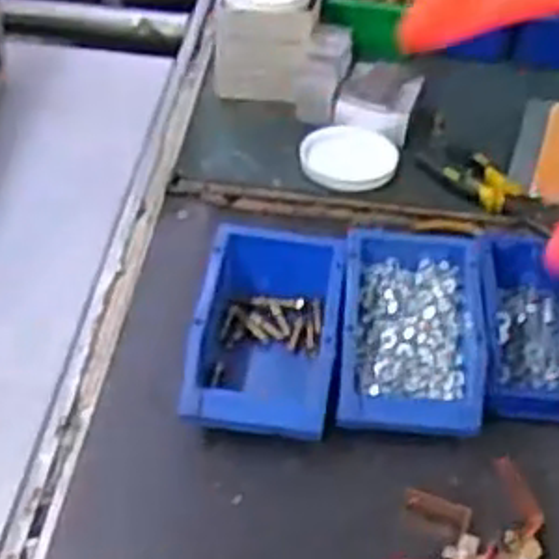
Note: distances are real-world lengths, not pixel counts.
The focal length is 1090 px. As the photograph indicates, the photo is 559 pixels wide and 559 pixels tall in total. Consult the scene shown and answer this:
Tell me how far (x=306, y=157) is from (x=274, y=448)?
352 millimetres

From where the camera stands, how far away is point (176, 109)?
119.0 cm

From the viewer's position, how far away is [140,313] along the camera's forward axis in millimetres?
967

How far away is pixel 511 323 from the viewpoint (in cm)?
95.2

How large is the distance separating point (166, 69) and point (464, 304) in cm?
51.0

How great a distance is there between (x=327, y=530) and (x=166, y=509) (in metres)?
0.12

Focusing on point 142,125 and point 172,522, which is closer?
point 172,522

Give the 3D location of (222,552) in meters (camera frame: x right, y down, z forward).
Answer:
(-0.041, 0.198, 0.801)

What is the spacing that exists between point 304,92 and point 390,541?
0.53m

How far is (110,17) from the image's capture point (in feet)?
4.40

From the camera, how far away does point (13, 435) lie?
2.851 feet

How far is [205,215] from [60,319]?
7.51 inches

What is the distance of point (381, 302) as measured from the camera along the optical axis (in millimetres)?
934

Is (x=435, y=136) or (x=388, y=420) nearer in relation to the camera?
(x=388, y=420)

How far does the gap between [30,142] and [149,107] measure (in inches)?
5.48

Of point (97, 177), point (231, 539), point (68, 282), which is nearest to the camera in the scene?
point (231, 539)

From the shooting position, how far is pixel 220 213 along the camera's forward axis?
3.514 feet

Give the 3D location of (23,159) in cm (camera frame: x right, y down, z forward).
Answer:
(-25.6, -12.1, 110.5)

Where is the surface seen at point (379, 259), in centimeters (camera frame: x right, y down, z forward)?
(8.8, -1.7, 95.8)

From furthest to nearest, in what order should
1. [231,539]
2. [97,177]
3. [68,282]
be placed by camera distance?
1. [97,177]
2. [68,282]
3. [231,539]

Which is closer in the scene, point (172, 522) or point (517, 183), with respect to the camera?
point (172, 522)

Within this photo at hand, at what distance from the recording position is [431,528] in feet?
2.65

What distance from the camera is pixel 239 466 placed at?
2.804 ft
